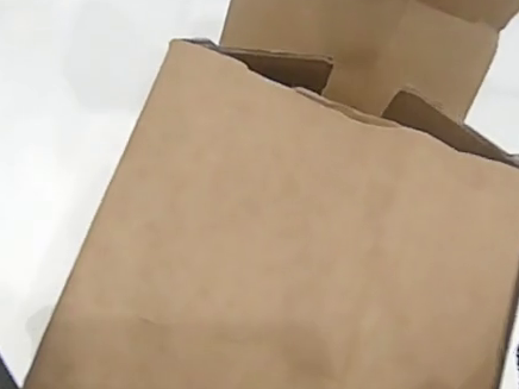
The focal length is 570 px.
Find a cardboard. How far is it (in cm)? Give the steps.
Pixel: (281, 322)
Edges: (96, 217), (506, 349)
Apparent size = sqrt((506 - 96)**2 + (349 - 217)**2) = 431 px
Real size ~ 8.1 cm
Distance = focal length * real size / apparent size = 570 * 8.1 / 431 = 10.7 cm
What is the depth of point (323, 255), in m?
0.11
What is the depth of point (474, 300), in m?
0.11
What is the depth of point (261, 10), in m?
0.16
